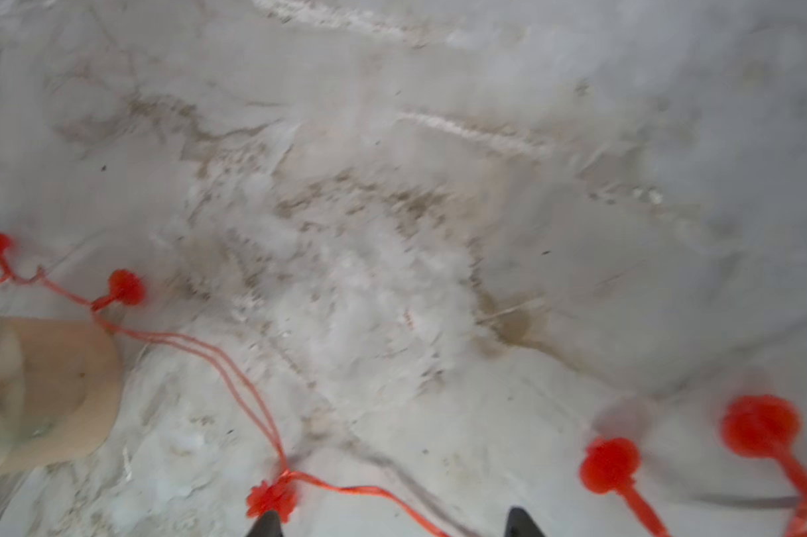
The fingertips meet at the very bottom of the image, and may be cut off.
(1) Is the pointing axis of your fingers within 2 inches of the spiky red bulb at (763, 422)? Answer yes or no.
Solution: no
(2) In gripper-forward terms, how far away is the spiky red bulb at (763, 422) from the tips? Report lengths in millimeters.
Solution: 41
